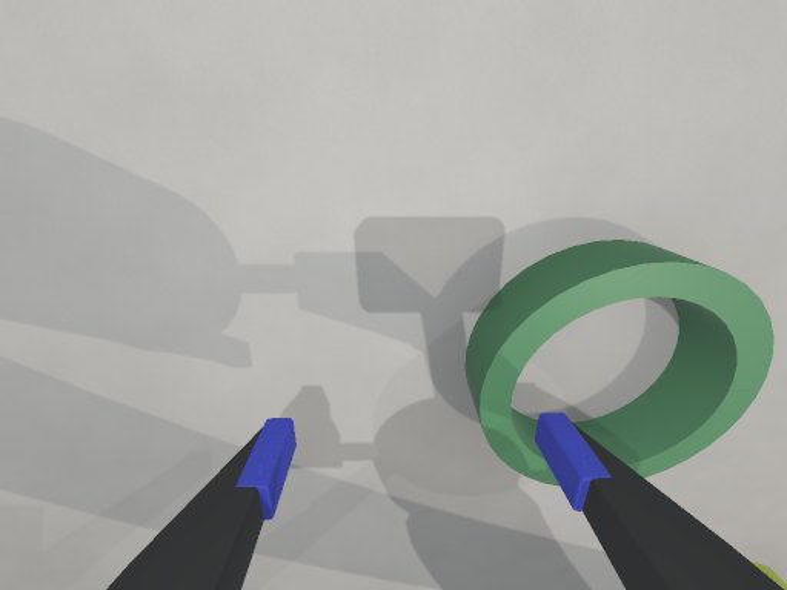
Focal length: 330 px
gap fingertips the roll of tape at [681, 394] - 11 centimeters
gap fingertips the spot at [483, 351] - 4 centimeters
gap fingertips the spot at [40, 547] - 24 centimeters
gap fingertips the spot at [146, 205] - 12 centimeters
